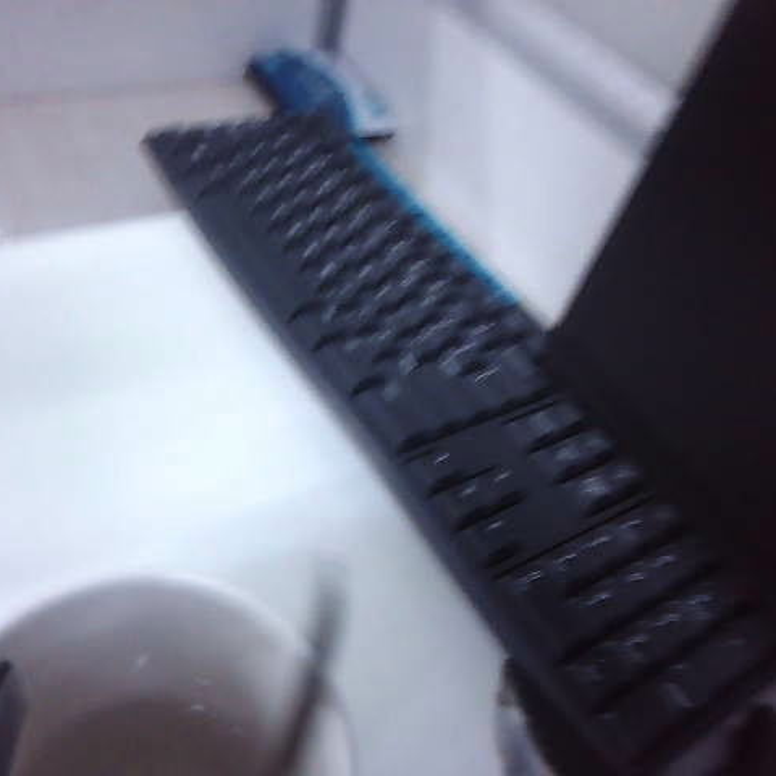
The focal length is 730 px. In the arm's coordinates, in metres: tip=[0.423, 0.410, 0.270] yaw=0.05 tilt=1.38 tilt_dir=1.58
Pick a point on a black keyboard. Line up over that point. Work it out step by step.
Black keyboard: at (619, 610)
Where the gripper would land: below the picture
Error right in the picture ≈ 0.148 m
Error up in the picture ≈ 0.109 m
Picture right, in the arm's axes = (cos(yaw), sin(yaw)) = (cos(0.05), sin(0.05)) = (0.999, 0.050)
Picture up, in the arm's axes = (-sin(yaw), cos(yaw)) = (-0.050, 0.999)
Move = error right × picture right + error up × picture up = 0.148 × (0.999, 0.050) + 0.109 × (-0.050, 0.999) = (0.142, 0.116) m
Goal = tip + move = (0.423, 0.410) + (0.142, 0.116) = (0.565, 0.526) m
Length of the move = √(0.142² + 0.116²) = 0.183 m
Lined up before moving (within 0.02 m)? 0.183 ≥ 0.02, so no
